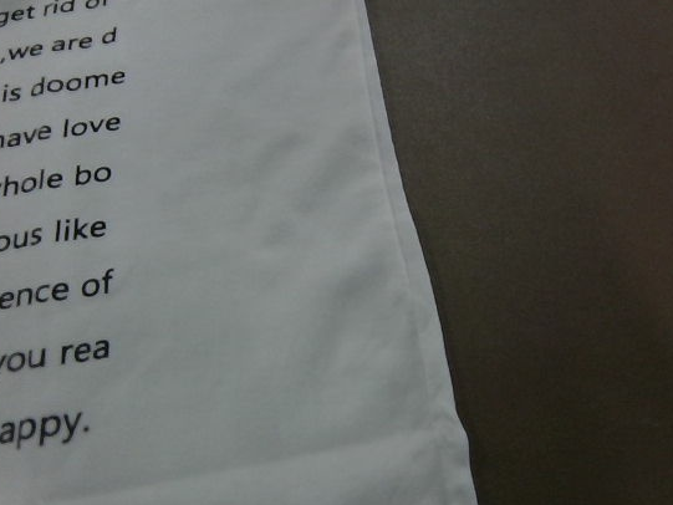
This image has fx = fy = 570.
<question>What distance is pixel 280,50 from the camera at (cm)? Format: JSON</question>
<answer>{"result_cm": 23.0}</answer>
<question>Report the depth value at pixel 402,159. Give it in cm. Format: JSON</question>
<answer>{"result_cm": 20.7}</answer>
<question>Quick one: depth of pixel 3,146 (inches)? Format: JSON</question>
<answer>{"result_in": 8.8}</answer>
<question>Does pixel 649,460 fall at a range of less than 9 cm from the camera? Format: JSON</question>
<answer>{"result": false}</answer>
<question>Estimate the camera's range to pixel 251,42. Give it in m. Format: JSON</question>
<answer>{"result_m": 0.233}</answer>
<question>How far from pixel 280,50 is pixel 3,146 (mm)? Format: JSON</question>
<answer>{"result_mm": 114}</answer>
